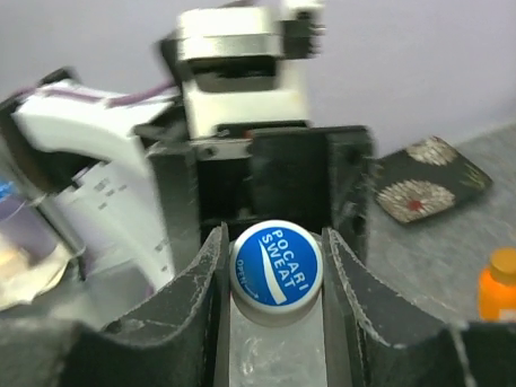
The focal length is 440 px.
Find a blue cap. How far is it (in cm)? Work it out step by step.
Position in the image: (274, 274)
Edges: (276, 220), (276, 313)
Span in pixels = 313 - 220 = 93 px
Physical span ≈ 2.8 cm
Distance from the camera = focal length * physical span / span in pixels = 440 * 2.8 / 93 = 13.2 cm
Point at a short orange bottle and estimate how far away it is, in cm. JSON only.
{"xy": [506, 284], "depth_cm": 52.9}
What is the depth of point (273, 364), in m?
0.163
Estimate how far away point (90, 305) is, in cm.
80.5
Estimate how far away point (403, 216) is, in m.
0.765
